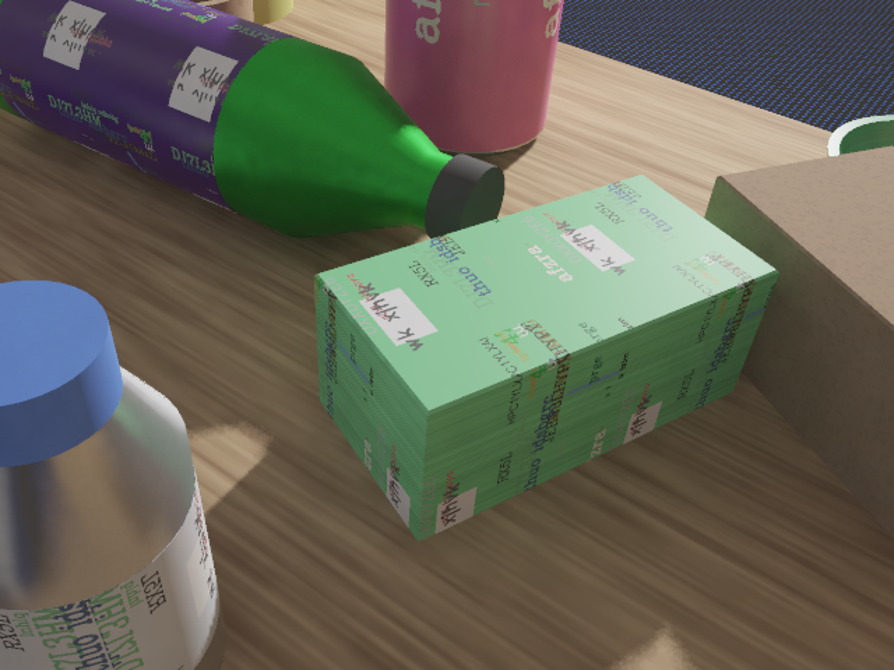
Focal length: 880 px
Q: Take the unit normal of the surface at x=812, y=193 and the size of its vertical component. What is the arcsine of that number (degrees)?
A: 90 degrees
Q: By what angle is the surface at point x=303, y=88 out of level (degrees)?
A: 35 degrees
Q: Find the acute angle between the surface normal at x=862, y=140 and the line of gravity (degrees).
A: 61 degrees
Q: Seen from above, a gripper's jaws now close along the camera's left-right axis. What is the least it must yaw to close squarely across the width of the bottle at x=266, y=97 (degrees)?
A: 61 degrees
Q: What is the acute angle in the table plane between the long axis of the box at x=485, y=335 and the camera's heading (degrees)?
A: 55 degrees
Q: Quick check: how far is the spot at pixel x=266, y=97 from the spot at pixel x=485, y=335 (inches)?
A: 5 inches
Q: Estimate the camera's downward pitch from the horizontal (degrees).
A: 41 degrees
